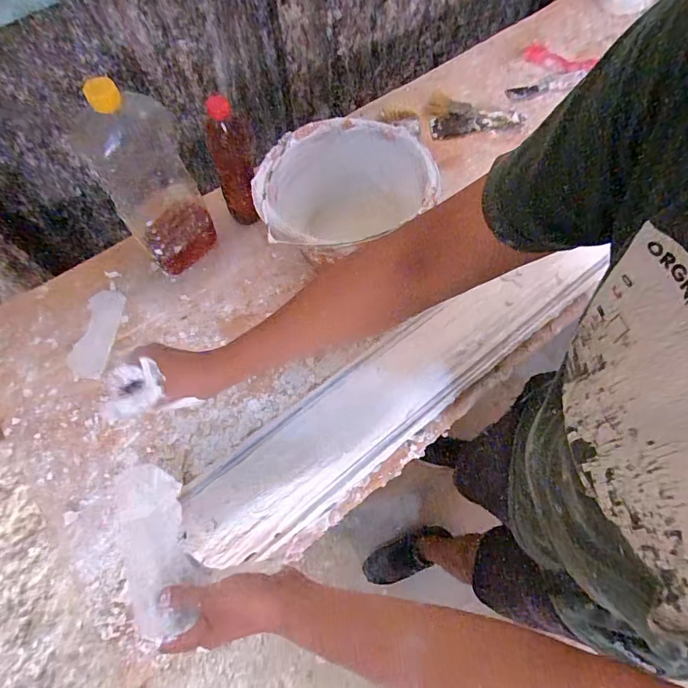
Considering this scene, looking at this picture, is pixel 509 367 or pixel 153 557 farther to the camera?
pixel 509 367

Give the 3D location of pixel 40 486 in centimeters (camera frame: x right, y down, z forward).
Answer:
(-42.1, 19.7, 59.1)

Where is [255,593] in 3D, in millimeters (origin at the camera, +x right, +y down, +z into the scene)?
(-82, 231, 395)

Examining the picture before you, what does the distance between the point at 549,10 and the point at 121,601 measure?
1453 millimetres

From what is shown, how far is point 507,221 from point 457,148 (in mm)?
641

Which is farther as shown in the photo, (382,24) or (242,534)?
(382,24)

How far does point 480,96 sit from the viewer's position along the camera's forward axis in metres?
0.911

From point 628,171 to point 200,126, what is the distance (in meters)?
1.273

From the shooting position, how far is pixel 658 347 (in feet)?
0.752

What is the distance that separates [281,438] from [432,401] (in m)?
0.218

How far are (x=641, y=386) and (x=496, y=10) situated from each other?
1.852 metres

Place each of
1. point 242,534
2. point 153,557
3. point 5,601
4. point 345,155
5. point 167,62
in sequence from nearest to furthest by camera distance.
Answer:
1. point 153,557
2. point 242,534
3. point 345,155
4. point 167,62
5. point 5,601

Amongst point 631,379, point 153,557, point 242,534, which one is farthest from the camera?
point 242,534

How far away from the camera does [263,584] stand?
1.315 ft

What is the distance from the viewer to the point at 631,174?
268 millimetres

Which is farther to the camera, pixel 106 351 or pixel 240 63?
pixel 240 63

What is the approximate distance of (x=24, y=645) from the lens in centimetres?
117.6

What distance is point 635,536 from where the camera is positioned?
0.905 feet

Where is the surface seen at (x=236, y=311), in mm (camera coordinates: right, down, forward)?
(-182, -56, 725)

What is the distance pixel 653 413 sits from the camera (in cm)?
24.2

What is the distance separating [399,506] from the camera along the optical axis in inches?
54.16

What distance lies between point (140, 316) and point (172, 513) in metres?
0.365

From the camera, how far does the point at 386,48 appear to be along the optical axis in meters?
1.448
